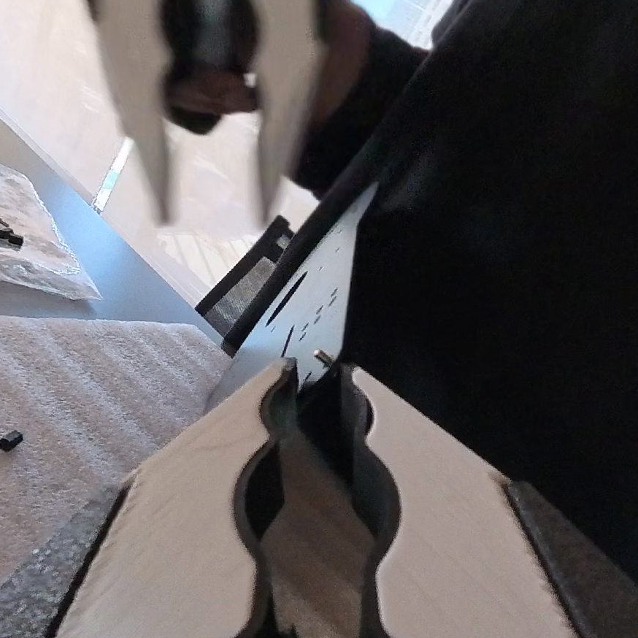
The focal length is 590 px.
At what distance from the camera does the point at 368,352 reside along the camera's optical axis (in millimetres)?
356

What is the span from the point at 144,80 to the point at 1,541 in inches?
6.30

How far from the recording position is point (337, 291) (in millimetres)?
189

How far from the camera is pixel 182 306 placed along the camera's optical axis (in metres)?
0.488

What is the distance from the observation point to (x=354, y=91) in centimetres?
33.4

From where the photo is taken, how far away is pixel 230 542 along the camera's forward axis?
0.260 ft

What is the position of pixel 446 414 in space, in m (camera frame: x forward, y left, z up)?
(0.326, -0.072, -0.057)

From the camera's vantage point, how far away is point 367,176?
1.094ft

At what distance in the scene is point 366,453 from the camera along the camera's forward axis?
10.1cm

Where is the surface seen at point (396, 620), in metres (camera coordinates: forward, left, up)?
(0.067, -0.010, -0.037)

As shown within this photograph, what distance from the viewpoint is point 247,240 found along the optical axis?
2.387m
